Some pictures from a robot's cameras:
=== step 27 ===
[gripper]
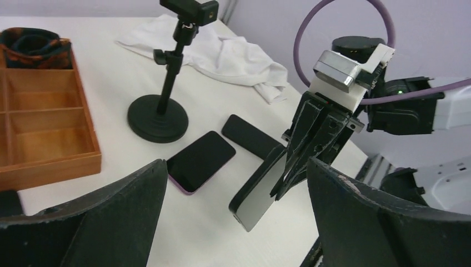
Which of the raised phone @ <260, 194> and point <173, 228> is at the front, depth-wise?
The raised phone @ <260, 194>.

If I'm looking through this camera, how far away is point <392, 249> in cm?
6.5 cm.

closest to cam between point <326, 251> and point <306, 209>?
Point <326, 251>.

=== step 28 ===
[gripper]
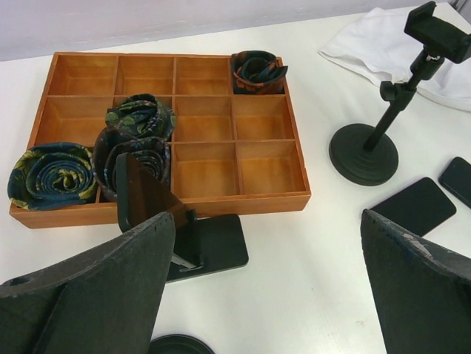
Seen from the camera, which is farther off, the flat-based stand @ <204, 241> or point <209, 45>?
Point <209, 45>.

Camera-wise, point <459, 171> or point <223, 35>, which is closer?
Point <459, 171>.

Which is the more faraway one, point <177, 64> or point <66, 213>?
Point <177, 64>.

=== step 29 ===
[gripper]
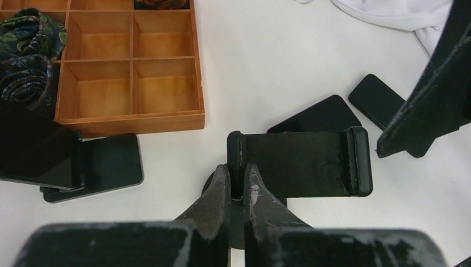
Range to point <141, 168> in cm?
35.6 cm.

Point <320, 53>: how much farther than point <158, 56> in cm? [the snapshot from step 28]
9.6 cm.

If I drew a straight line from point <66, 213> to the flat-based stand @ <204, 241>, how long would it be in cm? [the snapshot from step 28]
15.9 cm.

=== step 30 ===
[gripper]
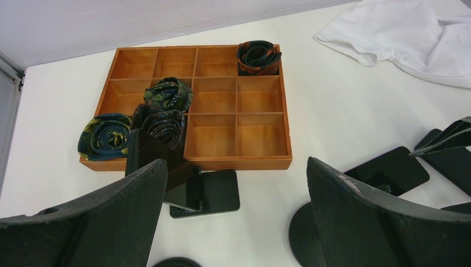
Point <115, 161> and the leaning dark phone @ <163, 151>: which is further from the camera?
Point <115, 161>.

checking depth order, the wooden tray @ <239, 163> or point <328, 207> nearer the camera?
Point <328, 207>.

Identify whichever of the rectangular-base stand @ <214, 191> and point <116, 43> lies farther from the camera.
Point <116, 43>.

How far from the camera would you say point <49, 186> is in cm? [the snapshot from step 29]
27.0 cm.

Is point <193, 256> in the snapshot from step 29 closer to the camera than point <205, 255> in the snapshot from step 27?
Yep.

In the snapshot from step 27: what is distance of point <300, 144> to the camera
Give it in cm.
29.0 cm.

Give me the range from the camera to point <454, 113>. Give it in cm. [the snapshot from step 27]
29.9 cm.

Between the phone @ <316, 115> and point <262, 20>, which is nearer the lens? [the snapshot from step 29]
The phone @ <316, 115>.

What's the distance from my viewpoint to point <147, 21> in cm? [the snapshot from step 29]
41.6 cm.

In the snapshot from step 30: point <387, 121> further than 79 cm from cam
Nope.

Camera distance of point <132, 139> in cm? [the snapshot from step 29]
36.8 cm.

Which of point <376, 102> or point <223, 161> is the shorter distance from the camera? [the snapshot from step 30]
Point <223, 161>.

